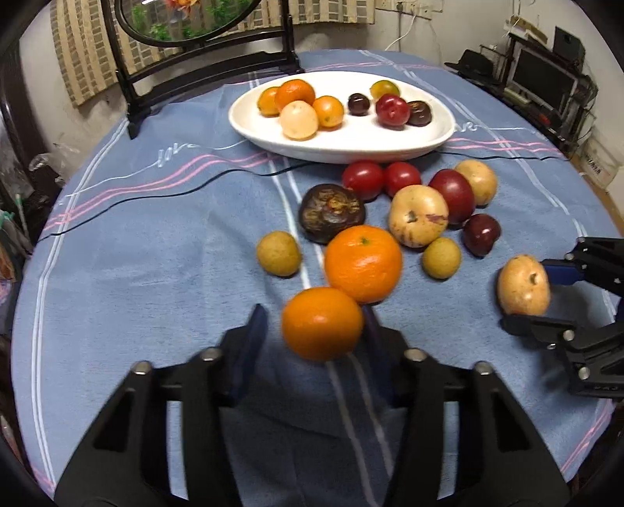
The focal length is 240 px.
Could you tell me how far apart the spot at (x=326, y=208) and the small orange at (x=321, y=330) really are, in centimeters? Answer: It comes to 7.9 centimeters.
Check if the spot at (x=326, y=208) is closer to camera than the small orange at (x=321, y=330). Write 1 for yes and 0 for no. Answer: 0
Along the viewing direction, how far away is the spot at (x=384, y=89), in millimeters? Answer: About 247 millimeters.
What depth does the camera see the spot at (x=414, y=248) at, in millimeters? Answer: Maybe 154 millimeters.
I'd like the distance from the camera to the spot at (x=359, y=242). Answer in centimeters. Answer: 12.1 centimeters from the camera.
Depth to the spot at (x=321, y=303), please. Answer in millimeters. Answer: The spot at (x=321, y=303) sits about 103 millimeters away.
